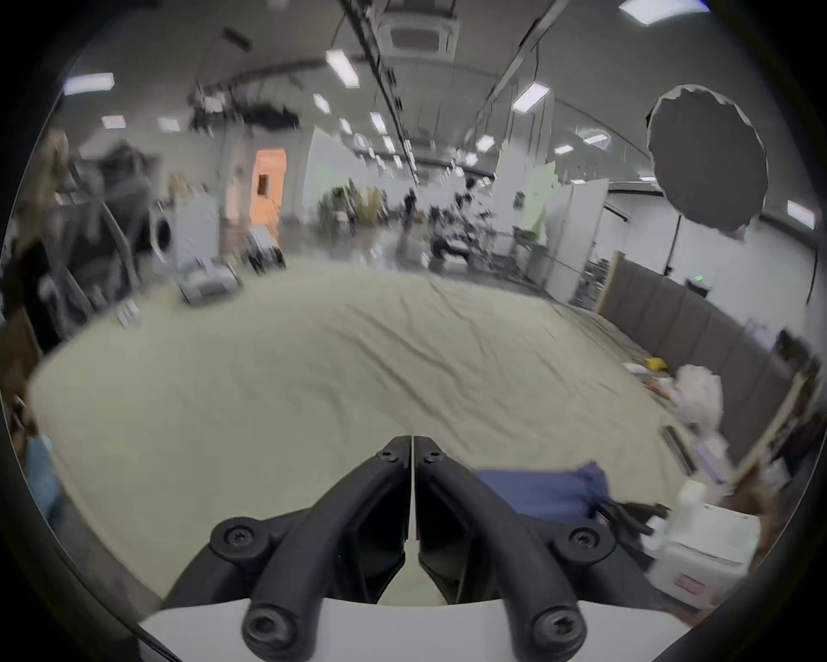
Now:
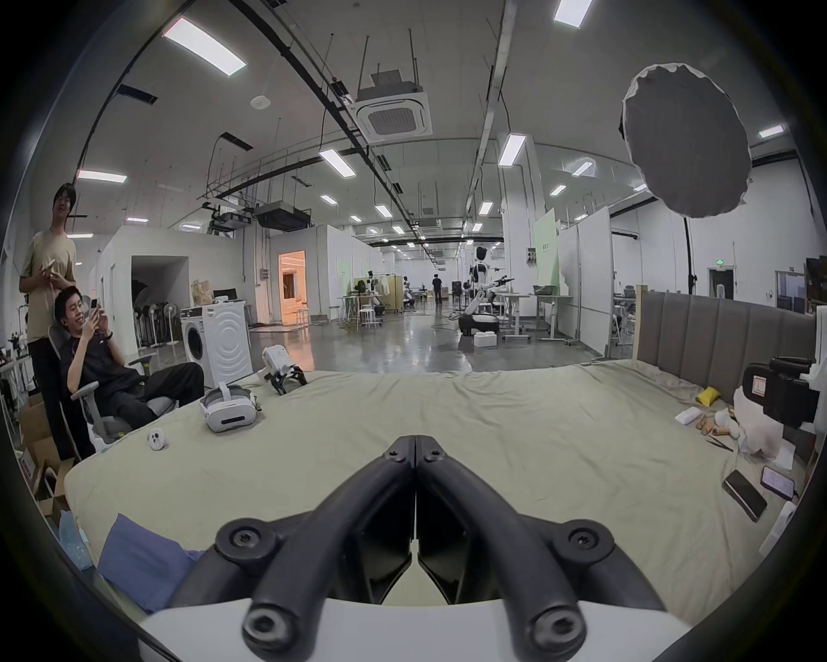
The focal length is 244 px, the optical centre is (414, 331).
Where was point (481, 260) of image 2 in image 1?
[468, 190]
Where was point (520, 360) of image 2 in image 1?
hidden
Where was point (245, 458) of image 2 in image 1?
[226, 324]
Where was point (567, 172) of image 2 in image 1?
[579, 137]
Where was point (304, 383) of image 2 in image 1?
[283, 267]
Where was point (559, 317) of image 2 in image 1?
[530, 263]
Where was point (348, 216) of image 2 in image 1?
[338, 121]
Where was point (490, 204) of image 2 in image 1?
[491, 142]
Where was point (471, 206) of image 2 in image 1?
[470, 138]
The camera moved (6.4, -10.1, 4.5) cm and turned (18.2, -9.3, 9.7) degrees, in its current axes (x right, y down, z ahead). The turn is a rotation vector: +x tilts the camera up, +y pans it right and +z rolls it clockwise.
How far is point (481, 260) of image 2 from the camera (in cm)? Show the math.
In image 1: (468, 190)
Lens distortion: too large to triangulate
Depth ≈ 404.9 cm
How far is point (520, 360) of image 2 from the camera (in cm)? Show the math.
In image 1: hidden, so can't triangulate
Depth ≈ 273.1 cm
